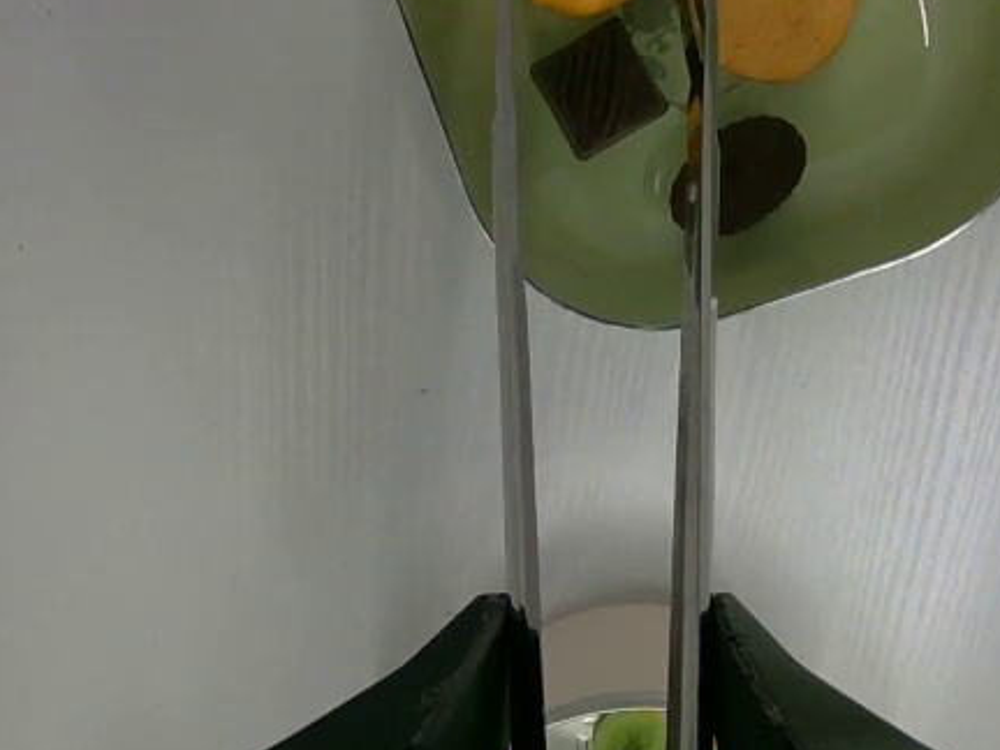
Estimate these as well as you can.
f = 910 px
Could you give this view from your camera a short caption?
Gripper reaching over a green dish

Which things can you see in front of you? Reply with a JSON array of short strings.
["green dish with rounded corners", "dark brown square piece", "dark brown oval piece", "round orange piece", "partly visible yellow-orange piece", "pale surface", "two long metal gripper fingers", "pinkish rounded object with a green round item, partly visible"]

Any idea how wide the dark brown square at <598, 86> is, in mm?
Around 26 mm across.

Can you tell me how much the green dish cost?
I can't tell what the dish cost just from looking at it.

